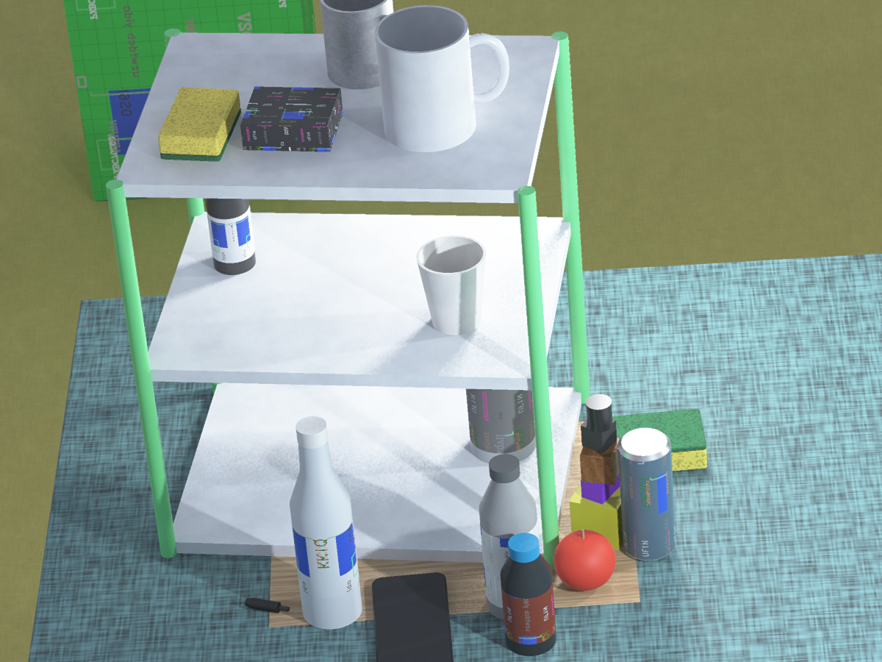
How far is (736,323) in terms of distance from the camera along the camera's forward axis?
4.004m

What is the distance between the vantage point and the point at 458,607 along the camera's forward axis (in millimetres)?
3638

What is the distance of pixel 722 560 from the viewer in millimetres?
3670

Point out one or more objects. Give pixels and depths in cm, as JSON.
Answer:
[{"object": "cup", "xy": [453, 282], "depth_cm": 357.0}, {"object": "sponge", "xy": [199, 124], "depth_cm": 351.0}]

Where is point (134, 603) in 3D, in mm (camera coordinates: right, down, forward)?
(-309, 275, 3682)

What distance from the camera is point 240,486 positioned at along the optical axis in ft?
12.476

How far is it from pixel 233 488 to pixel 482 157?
530 millimetres

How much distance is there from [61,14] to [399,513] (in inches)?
116.10

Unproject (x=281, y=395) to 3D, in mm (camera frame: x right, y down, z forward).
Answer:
(-172, 69, 3929)

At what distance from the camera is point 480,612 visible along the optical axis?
362.9 centimetres

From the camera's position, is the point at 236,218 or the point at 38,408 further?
the point at 38,408

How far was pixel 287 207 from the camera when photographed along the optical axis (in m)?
5.953

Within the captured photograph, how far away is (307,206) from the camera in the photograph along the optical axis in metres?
5.952

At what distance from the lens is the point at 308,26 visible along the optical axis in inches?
233.10

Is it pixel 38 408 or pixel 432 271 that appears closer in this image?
pixel 432 271

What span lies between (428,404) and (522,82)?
1.511ft

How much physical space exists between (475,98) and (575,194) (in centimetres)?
27.8
